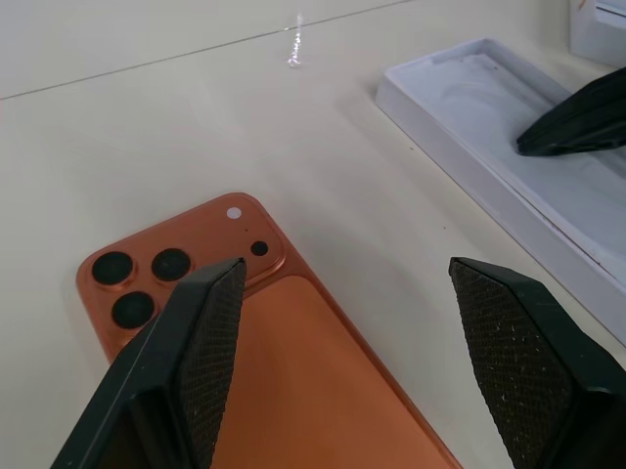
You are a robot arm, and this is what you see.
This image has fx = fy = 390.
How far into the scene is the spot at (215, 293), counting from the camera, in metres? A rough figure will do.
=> Approximately 0.08 m.
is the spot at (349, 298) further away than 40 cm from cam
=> no
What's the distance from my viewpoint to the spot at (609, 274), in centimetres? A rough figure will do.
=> Somewhere near 17 cm.
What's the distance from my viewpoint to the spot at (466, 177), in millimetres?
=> Looks like 201 mm.
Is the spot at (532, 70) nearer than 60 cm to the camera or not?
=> yes
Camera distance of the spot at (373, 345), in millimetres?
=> 152 mm from the camera.
